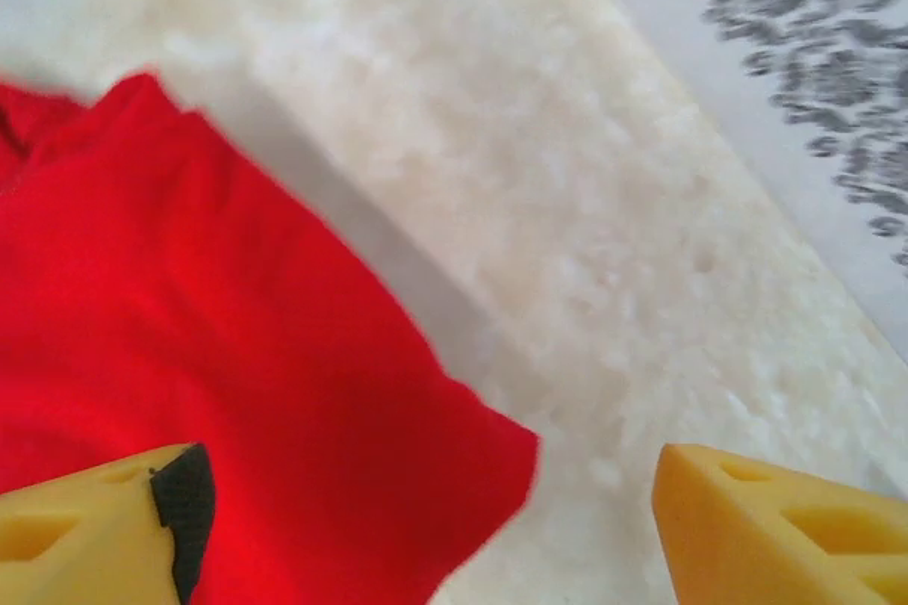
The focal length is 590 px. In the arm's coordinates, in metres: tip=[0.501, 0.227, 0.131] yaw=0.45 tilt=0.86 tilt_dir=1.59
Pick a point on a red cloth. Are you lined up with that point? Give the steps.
Red cloth: at (150, 299)
Where the gripper would land if lowered vertically: (306, 460)
Error right in the picture ~ -0.044 m
Error up in the picture ~ 0.041 m
Picture right, in the arm's axes = (cos(yaw), sin(yaw)) = (cos(0.45), sin(0.45)) = (0.900, 0.435)
Picture up, in the arm's axes = (-sin(yaw), cos(yaw)) = (-0.435, 0.900)
Move = error right * picture right + error up * picture up = -0.044 * (0.900, 0.435) + 0.041 * (-0.435, 0.900) = (-0.057, 0.018) m
New position = tip + move = (0.501, 0.227) + (-0.057, 0.018) = (0.444, 0.245) m
Length of the move = sqrt((-0.057)**2 + 0.018**2) = 0.060 m
Lined up (within 0.02 m)? 0.060 >= 0.02, so no
